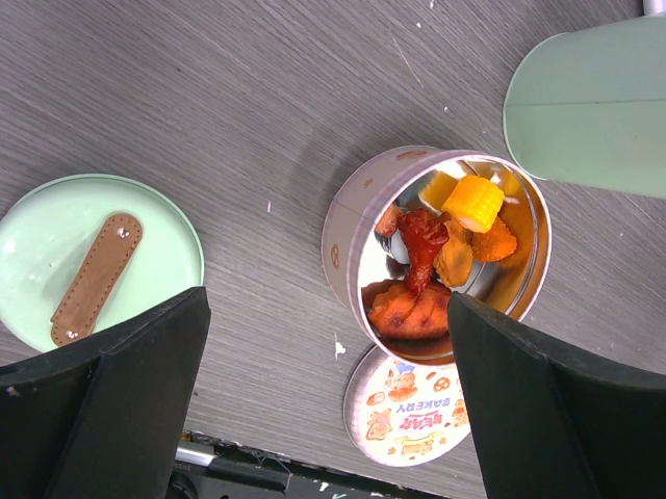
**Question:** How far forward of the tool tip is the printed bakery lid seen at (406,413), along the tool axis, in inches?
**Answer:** Around 1.0 inches forward.

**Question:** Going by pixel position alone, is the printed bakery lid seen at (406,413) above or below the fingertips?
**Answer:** In the photo, the printed bakery lid seen at (406,413) is below the fingertips.

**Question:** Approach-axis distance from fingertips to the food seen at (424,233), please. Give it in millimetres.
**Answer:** Approximately 86 millimetres.

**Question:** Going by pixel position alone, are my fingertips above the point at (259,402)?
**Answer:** Yes.

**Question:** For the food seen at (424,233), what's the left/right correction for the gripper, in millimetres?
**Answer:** It's 58 millimetres to the right.

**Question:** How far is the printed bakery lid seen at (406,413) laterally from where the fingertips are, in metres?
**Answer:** Maybe 0.061 metres to the right.

